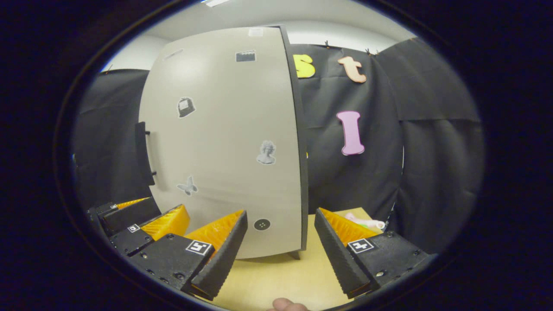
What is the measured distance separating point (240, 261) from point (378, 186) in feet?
3.14

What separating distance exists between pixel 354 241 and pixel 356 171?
0.82 meters

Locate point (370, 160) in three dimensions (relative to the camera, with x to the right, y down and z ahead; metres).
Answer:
(0.595, 0.007, 0.740)

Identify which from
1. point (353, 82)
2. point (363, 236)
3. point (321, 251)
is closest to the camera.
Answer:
point (363, 236)

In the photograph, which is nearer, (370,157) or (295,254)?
(295,254)

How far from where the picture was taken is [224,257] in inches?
2.61

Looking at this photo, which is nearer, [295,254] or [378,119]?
[295,254]

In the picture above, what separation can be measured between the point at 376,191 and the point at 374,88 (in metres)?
0.82

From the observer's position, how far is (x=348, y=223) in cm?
10.5

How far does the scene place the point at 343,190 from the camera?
30.81 inches

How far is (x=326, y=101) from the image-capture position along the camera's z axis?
72.7cm

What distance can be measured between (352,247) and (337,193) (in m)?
0.82

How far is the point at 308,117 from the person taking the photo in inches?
29.67

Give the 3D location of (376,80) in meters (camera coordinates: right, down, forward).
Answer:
(0.721, -0.652, 0.650)

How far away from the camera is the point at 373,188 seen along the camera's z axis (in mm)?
763

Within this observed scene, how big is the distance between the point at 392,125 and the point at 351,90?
39.4 centimetres

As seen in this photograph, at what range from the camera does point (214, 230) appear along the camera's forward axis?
3.83 inches

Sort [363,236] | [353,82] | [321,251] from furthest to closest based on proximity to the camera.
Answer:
[353,82], [321,251], [363,236]

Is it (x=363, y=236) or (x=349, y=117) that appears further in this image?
(x=349, y=117)

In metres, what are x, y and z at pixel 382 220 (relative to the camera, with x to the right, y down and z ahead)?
(0.876, 0.579, 0.803)

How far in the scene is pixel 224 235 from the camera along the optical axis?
0.302 ft

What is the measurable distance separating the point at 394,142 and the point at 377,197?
45.7cm

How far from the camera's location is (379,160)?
73.3 centimetres
